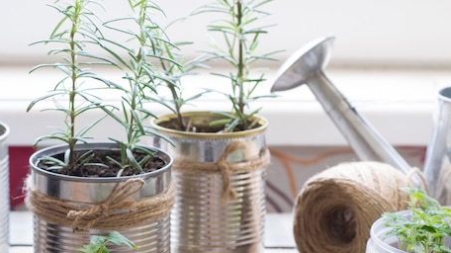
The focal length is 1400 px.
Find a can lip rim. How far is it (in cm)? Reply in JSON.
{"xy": [94, 179], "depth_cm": 94.4}
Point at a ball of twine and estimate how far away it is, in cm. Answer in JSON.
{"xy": [344, 215], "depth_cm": 106.4}
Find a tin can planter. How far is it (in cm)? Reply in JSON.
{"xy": [99, 216], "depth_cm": 95.0}
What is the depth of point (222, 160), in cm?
101.9
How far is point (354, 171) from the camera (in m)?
1.03
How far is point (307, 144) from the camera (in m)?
1.25
